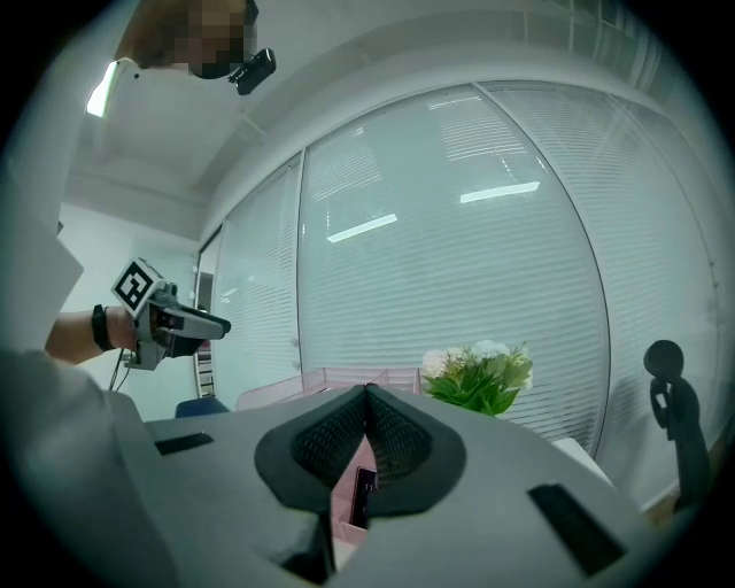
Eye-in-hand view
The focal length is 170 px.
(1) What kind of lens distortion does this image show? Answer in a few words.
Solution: Strong fisheye distortion
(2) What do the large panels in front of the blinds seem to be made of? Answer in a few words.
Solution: Clear glass
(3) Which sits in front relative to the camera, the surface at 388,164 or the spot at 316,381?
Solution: The spot at 316,381
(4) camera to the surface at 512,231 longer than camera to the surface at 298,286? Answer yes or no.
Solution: No
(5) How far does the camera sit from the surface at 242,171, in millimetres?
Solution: Roughly 1452 millimetres
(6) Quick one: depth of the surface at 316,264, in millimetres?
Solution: Roughly 701 millimetres
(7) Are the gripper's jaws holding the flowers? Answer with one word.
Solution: No
